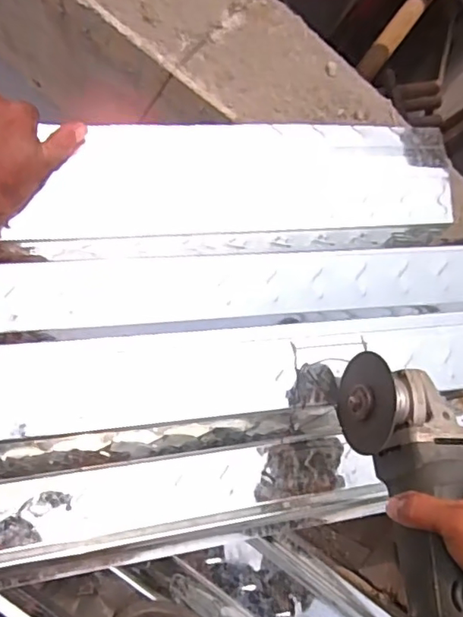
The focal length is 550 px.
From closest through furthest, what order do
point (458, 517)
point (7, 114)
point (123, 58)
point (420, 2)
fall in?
1. point (458, 517)
2. point (7, 114)
3. point (123, 58)
4. point (420, 2)

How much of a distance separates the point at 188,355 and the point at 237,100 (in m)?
0.273

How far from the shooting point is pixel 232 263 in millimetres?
493

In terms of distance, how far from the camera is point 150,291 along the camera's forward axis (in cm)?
45.9

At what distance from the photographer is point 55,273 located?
434 mm

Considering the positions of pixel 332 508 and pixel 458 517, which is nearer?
pixel 458 517

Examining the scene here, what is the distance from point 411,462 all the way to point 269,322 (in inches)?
6.38

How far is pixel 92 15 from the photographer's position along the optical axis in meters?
0.551

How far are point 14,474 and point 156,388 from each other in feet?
0.466

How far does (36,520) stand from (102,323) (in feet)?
0.573

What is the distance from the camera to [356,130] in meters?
0.596

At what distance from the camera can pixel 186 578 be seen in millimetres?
491

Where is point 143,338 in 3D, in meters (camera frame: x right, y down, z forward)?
(-0.074, 0.026, 0.451)

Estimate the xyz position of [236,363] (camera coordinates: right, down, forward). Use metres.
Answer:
(0.003, 0.050, 0.479)

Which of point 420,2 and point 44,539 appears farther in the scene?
point 420,2

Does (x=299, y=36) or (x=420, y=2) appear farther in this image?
(x=420, y=2)

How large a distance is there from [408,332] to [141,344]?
10.13 inches

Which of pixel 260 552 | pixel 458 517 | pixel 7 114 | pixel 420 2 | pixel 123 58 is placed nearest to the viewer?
pixel 458 517

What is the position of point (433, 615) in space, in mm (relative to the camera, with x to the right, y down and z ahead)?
(145, 223, 393)

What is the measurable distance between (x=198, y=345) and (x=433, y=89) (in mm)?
2186

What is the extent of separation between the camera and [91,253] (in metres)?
0.451

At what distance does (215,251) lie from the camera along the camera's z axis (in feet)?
1.618

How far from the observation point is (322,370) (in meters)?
0.505
